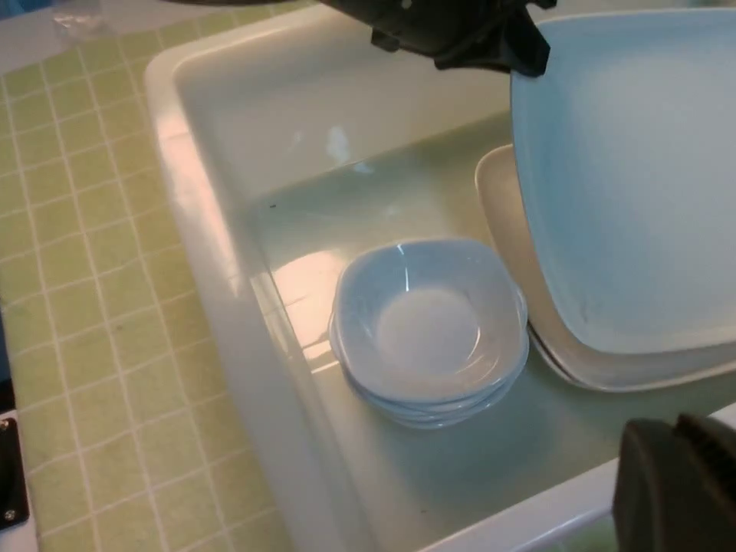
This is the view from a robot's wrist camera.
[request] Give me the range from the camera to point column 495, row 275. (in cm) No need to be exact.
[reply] I'd say 48 cm.
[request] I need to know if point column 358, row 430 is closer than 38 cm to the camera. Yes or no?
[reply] No
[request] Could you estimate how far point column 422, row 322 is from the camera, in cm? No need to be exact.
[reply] Looks like 50 cm.
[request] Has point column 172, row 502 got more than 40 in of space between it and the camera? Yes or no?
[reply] No
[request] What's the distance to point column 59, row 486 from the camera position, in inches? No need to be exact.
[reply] About 19 in.
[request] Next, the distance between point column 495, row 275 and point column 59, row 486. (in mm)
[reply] Best guess: 334 mm.
